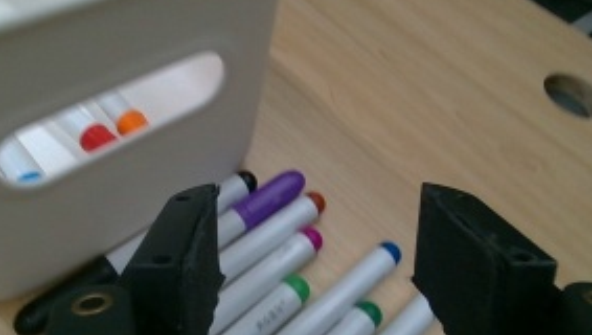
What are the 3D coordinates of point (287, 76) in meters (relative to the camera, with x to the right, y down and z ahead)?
(-0.006, -0.064, 0.325)

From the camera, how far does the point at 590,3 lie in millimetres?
1771

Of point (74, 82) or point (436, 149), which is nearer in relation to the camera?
point (74, 82)

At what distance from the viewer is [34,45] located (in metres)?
0.11

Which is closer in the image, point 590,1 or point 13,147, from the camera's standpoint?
point 13,147

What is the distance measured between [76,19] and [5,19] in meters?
0.02

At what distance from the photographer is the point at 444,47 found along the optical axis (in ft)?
1.23

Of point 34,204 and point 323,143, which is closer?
point 34,204

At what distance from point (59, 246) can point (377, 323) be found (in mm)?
149

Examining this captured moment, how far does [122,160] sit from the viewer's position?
17.0 centimetres

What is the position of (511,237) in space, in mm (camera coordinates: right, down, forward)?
(36, 12, 76)

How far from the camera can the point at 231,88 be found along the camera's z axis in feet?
0.62

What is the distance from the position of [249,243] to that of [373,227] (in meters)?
0.08

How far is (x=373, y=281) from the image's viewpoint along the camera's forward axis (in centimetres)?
23.2

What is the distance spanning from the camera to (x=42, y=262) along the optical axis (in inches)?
7.22

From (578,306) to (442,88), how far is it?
29.9cm

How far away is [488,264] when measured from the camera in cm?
7.3

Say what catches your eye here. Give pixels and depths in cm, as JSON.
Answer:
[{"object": "blue-capped marker", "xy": [312, 329], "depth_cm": 20.9}]
